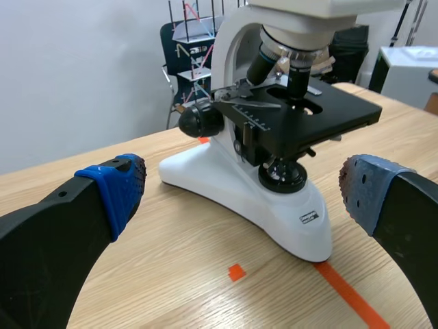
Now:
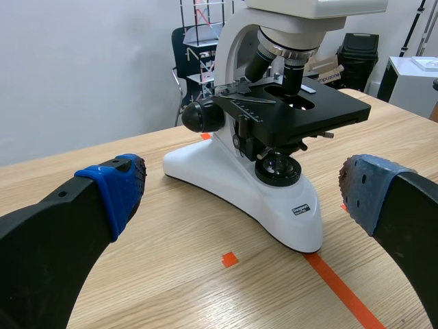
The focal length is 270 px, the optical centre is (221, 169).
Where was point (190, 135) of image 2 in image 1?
[186, 138]
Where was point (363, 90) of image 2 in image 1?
[354, 81]
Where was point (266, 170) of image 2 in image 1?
[270, 176]
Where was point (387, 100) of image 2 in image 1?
[379, 91]
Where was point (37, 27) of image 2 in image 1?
[18, 26]
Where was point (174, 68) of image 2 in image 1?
[164, 66]
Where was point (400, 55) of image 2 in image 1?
[390, 45]
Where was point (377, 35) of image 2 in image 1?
[367, 26]
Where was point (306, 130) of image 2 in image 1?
[317, 137]
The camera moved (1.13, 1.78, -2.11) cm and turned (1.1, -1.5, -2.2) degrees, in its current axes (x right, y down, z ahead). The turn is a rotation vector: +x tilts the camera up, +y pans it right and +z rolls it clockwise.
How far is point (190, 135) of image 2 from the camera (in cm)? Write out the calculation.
Match in image 1: (186, 138)
Lens distortion: small
With the camera's turn undone = (186, 138) rotated by (-1.1, 1.5, 2.2) degrees = (194, 142)
Parallax in y = 142 - 135 = 7 px, too small to triangulate
Estimated depth ~ 61.9 cm
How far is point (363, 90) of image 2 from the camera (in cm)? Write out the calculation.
Match in image 1: (354, 81)
Lens distortion: small
With the camera's turn undone = (354, 81) rotated by (-1.1, 1.5, 2.2) degrees = (365, 91)
Parallax in x = 365 - 363 = 2 px, too small to triangulate
Estimated depth ~ 228.1 cm
